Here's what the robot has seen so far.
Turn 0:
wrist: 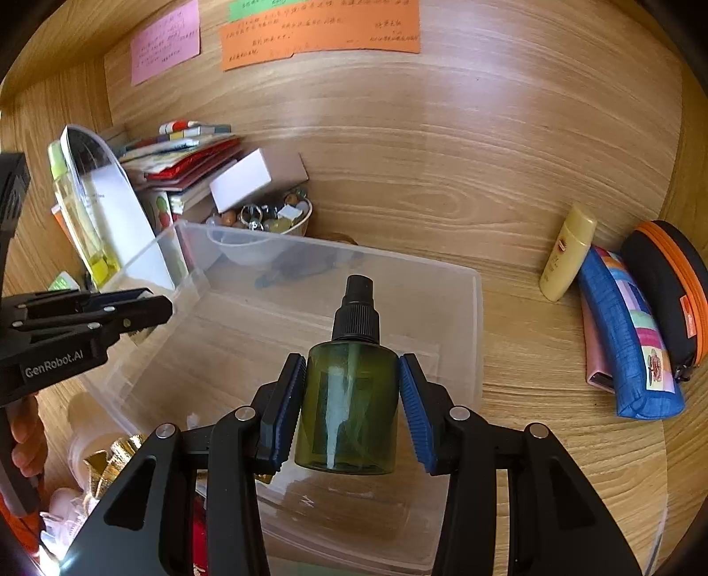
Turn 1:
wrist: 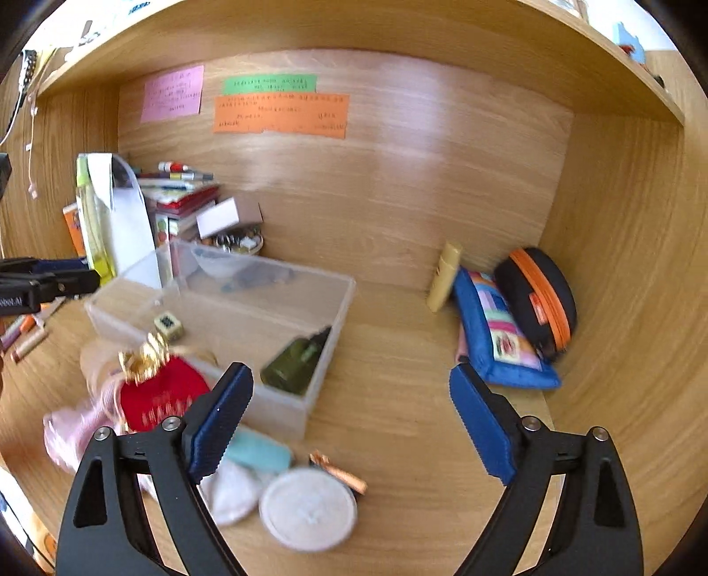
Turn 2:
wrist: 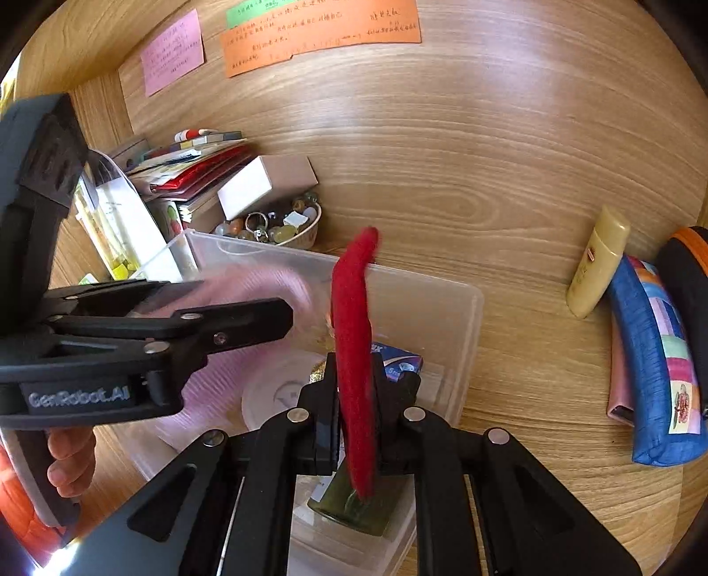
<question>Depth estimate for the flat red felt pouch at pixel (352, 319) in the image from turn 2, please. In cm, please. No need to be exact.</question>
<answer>7 cm</answer>
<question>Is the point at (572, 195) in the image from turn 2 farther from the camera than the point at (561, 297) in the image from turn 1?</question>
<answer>no</answer>
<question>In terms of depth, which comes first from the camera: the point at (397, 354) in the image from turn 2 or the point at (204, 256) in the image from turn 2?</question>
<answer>the point at (397, 354) in the image from turn 2</answer>
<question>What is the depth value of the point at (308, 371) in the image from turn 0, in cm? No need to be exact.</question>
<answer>11 cm</answer>
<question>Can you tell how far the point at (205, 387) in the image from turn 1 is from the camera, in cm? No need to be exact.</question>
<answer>15 cm</answer>
